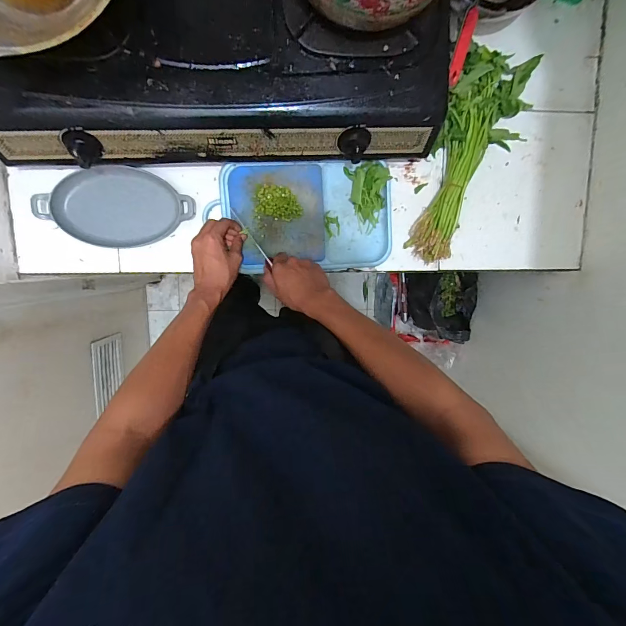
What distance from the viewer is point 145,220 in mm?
625

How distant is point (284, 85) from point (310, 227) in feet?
0.721

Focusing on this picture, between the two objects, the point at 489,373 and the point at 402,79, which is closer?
the point at 402,79

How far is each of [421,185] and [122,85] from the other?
1.665 feet

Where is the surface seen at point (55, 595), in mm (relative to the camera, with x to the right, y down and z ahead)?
(-135, 148, 186)

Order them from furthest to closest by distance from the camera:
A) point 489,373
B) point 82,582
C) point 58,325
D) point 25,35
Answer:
point 489,373 → point 58,325 → point 25,35 → point 82,582

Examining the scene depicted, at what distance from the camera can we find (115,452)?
12.83 inches

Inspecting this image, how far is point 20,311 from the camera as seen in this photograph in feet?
2.484

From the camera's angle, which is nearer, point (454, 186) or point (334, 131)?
point (334, 131)

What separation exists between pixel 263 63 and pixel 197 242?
10.78 inches

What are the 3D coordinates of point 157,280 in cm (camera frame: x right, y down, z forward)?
(-60.7, -12.7, 138.2)

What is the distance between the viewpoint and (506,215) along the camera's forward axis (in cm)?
68.9

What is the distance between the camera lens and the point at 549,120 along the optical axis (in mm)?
660

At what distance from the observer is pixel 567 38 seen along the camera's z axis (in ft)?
2.120

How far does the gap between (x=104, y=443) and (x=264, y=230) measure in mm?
421

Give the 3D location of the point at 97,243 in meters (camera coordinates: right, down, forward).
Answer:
(-0.378, -0.122, 0.622)

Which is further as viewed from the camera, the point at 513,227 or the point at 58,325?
the point at 58,325

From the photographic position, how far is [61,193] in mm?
604

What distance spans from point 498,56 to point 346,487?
0.725 metres

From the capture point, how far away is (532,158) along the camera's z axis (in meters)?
0.665

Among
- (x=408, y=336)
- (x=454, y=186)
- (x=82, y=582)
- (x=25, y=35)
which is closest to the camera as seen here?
(x=82, y=582)

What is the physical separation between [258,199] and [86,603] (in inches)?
22.10

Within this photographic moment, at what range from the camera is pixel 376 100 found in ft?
1.751
